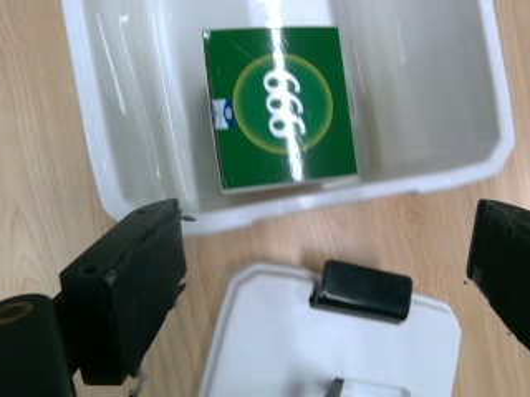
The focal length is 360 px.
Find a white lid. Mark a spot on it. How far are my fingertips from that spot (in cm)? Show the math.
Where the fingertips would meet: pixel (325, 219), depth: about 11.2 cm
White lid: pixel (279, 348), depth: about 24.0 cm
Forward = object depth - fingertip depth = 24.0 - 11.2 = 12.8 cm
Right of the fingertips: about -2.1 cm
Down from the fingertips: about 9.4 cm
Distance = sqrt(forward^2 + right^2 + down^2) = sqrt(12.8^2 + (-2.1)^2 + 9.4^2) = 16.0 cm
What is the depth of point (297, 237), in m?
0.274
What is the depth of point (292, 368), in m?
0.241
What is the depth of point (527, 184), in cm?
31.4
